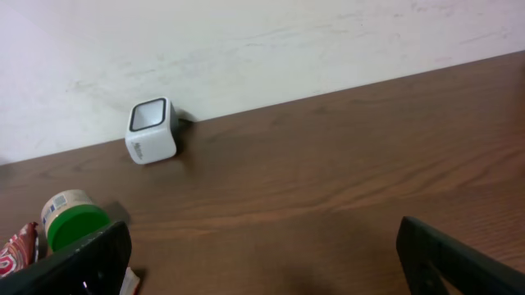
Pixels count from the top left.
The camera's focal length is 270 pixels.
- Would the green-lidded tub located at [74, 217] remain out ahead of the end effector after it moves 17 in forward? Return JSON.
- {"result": false}
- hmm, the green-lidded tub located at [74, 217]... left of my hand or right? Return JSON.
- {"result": "left"}
